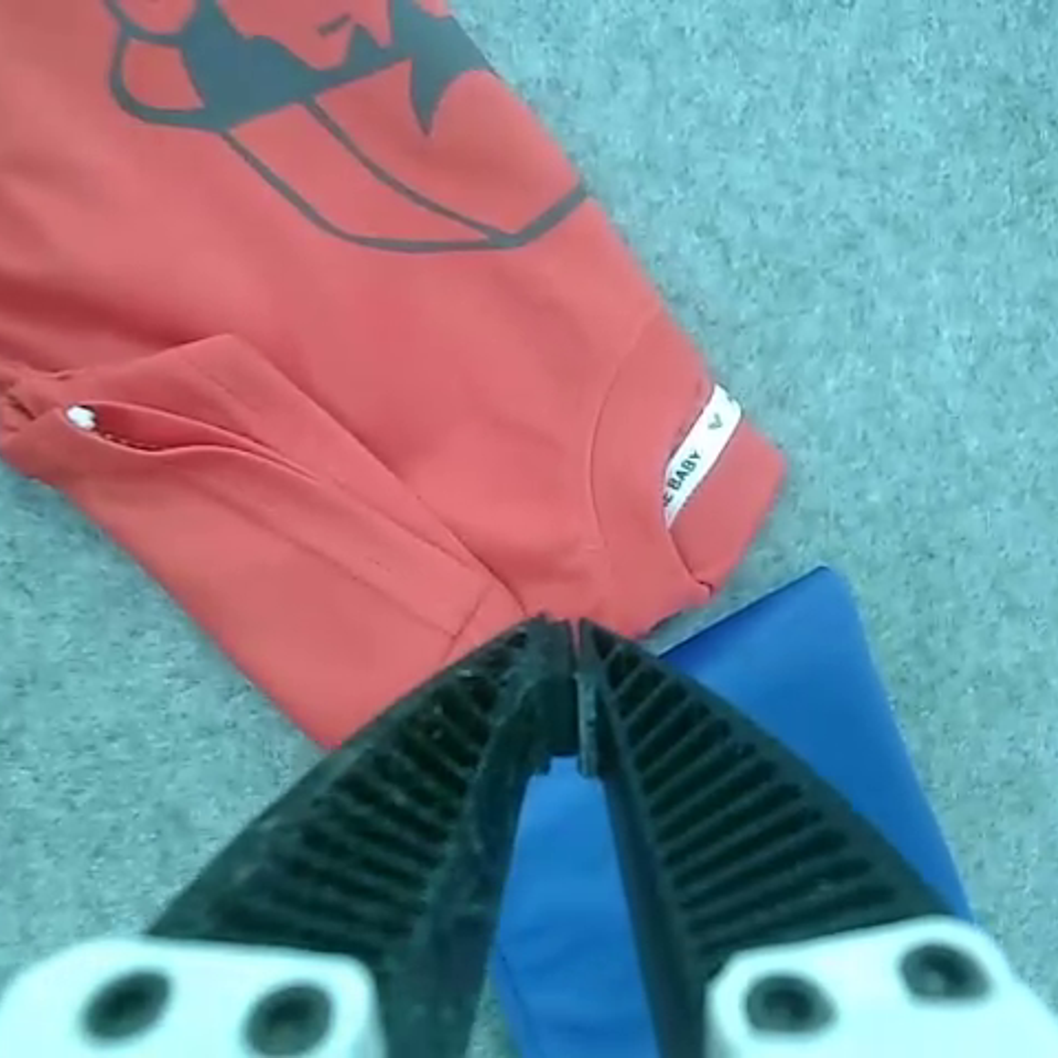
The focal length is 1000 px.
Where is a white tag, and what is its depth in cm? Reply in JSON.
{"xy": [717, 424], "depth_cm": 26.9}
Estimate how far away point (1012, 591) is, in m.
0.35
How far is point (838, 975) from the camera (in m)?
0.08
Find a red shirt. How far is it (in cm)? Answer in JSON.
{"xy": [285, 296], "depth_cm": 25.2}
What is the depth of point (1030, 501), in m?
0.34
